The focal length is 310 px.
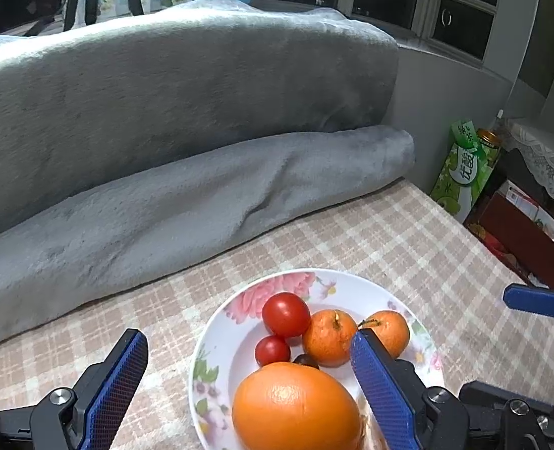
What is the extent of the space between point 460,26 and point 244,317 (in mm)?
2022

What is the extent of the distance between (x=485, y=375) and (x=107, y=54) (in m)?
0.402

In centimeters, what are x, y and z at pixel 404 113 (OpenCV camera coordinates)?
(20.8, -18.2, 45.1)

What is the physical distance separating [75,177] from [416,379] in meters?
0.254

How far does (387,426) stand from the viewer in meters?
0.076

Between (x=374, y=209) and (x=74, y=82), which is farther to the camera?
(x=374, y=209)

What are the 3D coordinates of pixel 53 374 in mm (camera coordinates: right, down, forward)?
(-167, 110, 168)

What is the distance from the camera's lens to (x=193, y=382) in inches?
6.37

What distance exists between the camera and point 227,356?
189 mm

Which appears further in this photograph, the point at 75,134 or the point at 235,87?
the point at 235,87

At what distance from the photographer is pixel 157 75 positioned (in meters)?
0.203

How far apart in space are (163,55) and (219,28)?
0.165 ft

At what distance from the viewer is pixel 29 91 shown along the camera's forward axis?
0.474ft

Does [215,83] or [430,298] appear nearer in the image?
[215,83]

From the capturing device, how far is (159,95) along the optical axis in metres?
0.215

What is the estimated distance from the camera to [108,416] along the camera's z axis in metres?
0.067

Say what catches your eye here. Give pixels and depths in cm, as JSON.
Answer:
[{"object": "floral white plate", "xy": [215, 353], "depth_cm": 18.5}]

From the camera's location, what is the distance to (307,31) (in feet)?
0.842
